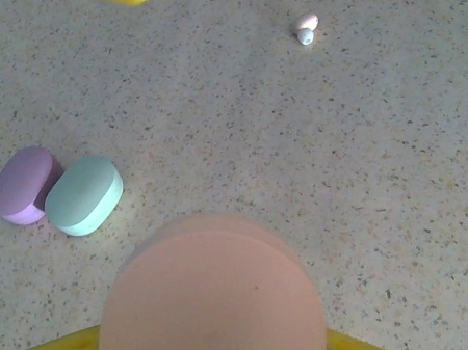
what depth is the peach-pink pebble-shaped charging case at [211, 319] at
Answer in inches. 2.6 in
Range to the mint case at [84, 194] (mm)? 277 mm
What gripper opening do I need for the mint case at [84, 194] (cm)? 5.8 cm
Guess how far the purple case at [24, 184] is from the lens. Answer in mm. 290 mm
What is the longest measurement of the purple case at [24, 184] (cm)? 6.0 cm
